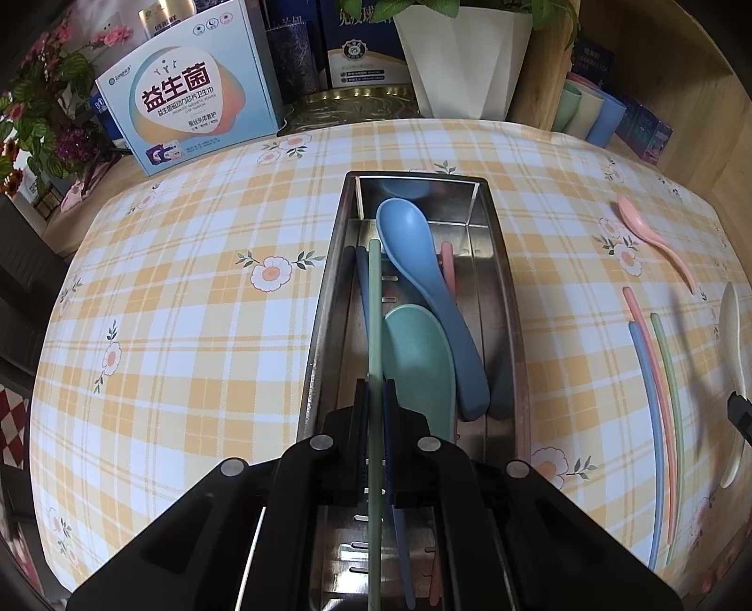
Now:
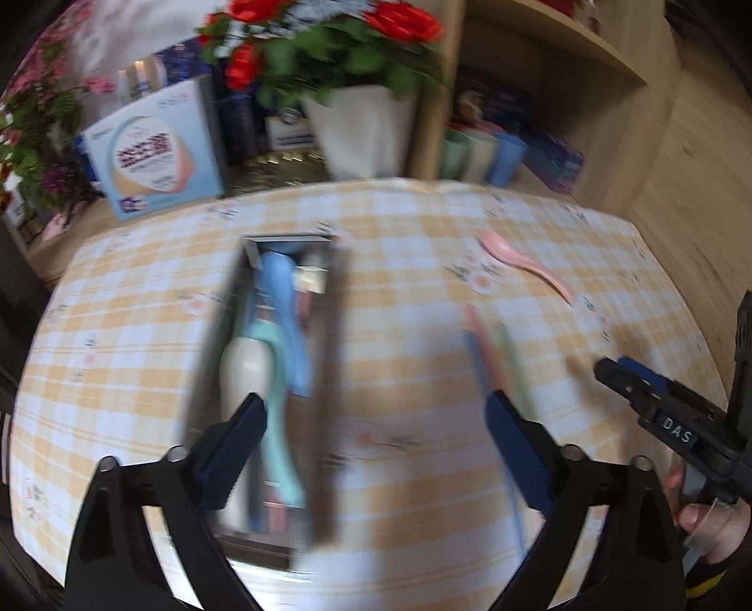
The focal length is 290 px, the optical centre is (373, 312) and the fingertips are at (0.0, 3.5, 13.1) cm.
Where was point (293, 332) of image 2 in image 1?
[447, 315]
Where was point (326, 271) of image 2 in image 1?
[484, 228]
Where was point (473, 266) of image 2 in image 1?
[616, 238]
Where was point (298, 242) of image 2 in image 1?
[433, 182]
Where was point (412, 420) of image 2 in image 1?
[593, 439]
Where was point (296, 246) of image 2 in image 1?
[426, 190]
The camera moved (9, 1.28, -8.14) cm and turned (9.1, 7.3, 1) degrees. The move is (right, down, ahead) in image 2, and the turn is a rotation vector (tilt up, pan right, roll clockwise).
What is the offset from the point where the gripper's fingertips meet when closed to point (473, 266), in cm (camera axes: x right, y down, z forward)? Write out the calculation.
In image 1: (616, 238)
Lens distortion: too large to triangulate
Depth ≈ 31.8 cm
Right of the camera ≈ 11.4 cm
Down from the camera ≈ -5.3 cm
Offset = (right, down, depth) - fingertips = (11.4, -5.3, 31.8) - (0.0, 3.5, 13.1) = (11.4, -8.8, 18.7) cm
Is that point where the fingertips would close? no
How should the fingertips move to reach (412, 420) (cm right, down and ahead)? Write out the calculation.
In image 1: (593, 439)
Lens distortion: too large to triangulate
Depth ≈ 21.0 cm
Right of the camera ≈ 2.9 cm
Down from the camera ≈ 8.3 cm
Offset = (right, down, depth) - fingertips = (2.9, 8.3, 21.0) - (0.0, 3.5, 13.1) = (2.9, 4.8, 7.9) cm
Is that point where the fingertips would close? no
